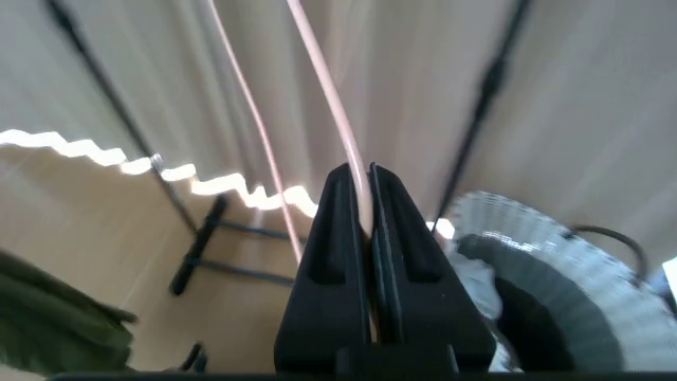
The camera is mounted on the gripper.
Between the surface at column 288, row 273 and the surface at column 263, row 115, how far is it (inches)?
about 19.5 in

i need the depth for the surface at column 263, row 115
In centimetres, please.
about 96.9 cm

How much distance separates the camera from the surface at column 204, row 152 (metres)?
about 1.148 m

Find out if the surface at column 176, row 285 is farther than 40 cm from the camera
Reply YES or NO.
YES

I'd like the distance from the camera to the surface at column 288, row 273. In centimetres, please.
about 110.4 cm

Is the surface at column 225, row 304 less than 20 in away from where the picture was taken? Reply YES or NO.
NO

